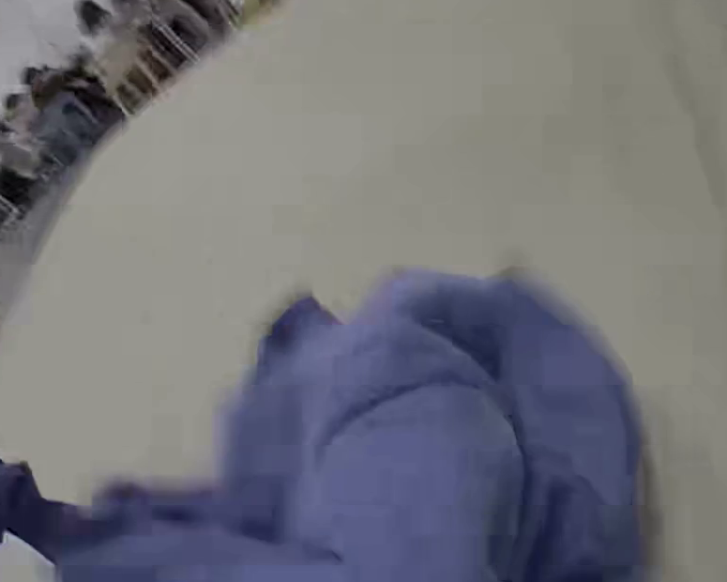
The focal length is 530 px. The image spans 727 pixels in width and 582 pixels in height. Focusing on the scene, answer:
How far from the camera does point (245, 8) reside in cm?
447.1

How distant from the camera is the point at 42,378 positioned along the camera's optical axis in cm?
69.3

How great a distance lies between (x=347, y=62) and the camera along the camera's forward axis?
2.003 ft

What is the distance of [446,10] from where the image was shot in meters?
0.55

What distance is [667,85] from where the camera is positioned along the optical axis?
0.974 feet

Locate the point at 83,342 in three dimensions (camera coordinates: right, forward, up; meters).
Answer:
(-0.366, 0.641, -0.053)

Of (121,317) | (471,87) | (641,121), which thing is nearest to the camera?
(641,121)

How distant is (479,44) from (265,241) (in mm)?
259

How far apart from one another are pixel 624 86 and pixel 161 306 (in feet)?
1.49

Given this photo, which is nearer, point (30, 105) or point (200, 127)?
point (200, 127)

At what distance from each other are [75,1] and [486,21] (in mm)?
9026

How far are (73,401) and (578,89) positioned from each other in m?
0.59

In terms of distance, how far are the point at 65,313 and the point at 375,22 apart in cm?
62.0

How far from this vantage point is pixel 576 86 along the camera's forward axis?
343 mm

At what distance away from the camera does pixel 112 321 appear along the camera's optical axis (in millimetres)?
605

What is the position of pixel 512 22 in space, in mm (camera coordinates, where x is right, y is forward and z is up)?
(126, 448, 254)

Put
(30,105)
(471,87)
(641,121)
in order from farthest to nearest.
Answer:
(30,105) → (471,87) → (641,121)

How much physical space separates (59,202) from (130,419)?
609.8 cm

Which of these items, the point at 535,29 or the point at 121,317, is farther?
the point at 121,317

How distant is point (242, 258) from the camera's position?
0.47m

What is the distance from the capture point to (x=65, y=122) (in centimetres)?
565.2

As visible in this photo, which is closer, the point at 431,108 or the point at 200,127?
the point at 431,108

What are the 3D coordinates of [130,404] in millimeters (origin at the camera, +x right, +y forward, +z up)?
(-216, 459, -95)
